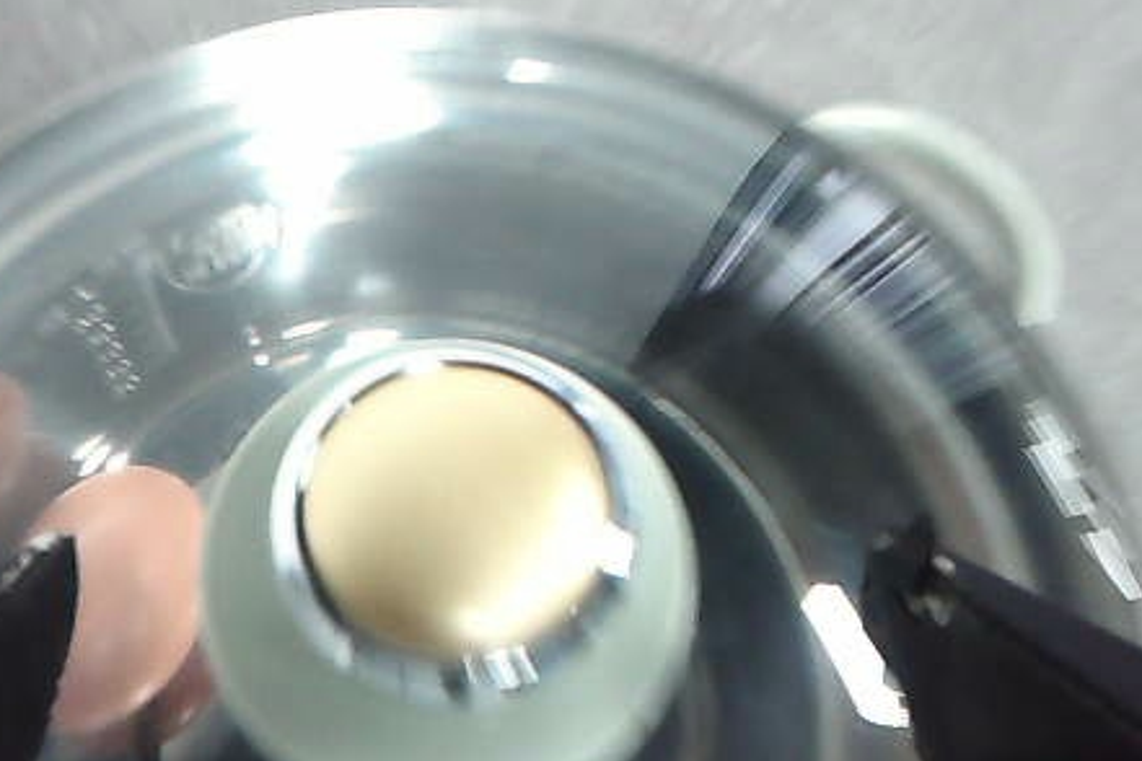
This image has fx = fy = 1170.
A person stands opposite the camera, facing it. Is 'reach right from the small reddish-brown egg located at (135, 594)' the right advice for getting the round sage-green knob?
no
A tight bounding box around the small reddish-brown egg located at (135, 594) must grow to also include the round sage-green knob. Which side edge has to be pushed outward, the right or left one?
right
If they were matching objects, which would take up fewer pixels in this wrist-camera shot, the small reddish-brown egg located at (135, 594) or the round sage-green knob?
the small reddish-brown egg
